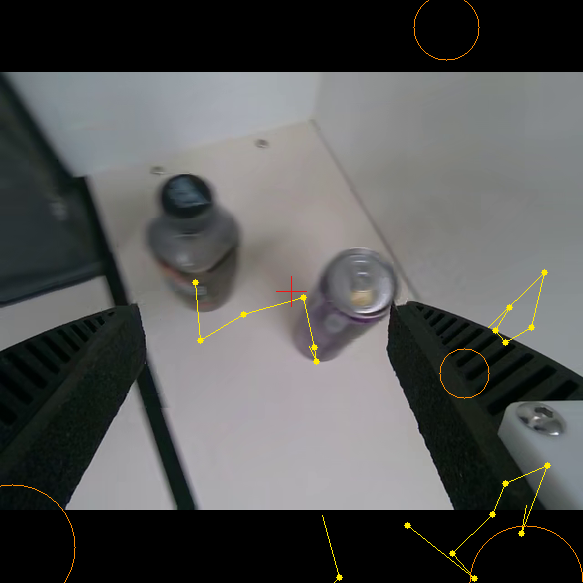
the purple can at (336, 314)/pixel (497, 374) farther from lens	The purple can at (336, 314).
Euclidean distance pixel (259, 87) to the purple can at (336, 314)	31 cm.
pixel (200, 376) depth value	36 cm.
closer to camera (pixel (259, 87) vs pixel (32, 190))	Pixel (32, 190).
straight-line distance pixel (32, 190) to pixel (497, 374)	31 cm.
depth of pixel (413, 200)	37 cm.
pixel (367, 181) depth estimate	43 cm.
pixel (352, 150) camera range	43 cm.
